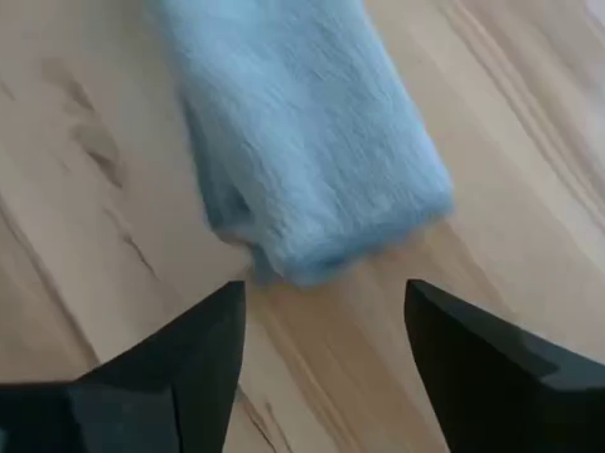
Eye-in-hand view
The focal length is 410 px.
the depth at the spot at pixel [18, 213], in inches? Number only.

6.1

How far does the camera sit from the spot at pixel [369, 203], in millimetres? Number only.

128

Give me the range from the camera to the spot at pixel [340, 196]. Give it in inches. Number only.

5.0

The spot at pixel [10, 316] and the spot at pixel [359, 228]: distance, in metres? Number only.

0.132

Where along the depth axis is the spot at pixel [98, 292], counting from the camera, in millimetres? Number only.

151

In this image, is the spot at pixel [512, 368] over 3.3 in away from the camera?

no

